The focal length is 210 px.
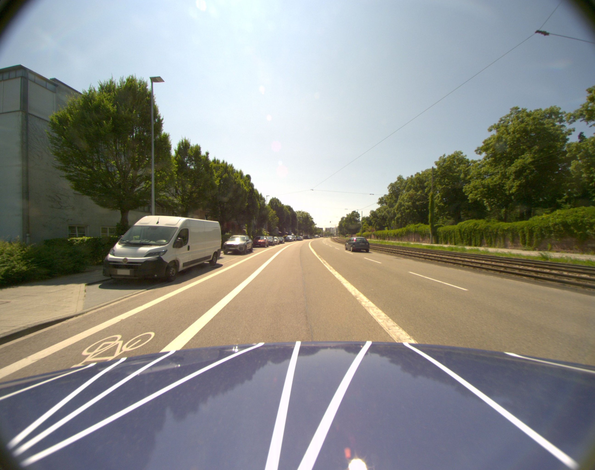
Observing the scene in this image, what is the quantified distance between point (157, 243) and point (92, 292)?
2.20m

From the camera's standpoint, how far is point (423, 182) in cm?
4573

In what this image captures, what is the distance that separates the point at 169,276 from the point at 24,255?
442 centimetres

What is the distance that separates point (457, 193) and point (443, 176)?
3622mm

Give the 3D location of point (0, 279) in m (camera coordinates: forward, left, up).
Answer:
(5.95, 8.50, -1.21)

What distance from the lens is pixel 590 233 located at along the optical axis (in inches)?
559

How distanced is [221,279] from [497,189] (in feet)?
102

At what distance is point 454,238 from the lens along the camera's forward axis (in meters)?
28.3

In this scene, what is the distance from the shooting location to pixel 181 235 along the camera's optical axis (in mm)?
8138

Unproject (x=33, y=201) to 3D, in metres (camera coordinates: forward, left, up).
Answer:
(12.14, 15.41, 2.10)

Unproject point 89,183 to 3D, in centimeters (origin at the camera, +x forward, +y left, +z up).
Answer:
(1035, 1035, 267)

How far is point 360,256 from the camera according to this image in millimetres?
14152

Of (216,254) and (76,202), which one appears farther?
(76,202)

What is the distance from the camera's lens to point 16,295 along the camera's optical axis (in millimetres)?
5768

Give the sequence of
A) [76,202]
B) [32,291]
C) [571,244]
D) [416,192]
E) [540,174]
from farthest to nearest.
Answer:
[416,192] > [540,174] > [571,244] > [76,202] > [32,291]

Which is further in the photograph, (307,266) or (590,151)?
(590,151)

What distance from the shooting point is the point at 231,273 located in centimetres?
958

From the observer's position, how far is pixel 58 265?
7.41 metres

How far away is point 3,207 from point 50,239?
260 cm

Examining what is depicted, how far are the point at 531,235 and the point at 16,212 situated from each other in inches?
1445

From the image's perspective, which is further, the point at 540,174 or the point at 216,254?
the point at 540,174

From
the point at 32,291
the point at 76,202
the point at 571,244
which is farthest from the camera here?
the point at 571,244

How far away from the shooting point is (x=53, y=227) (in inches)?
513
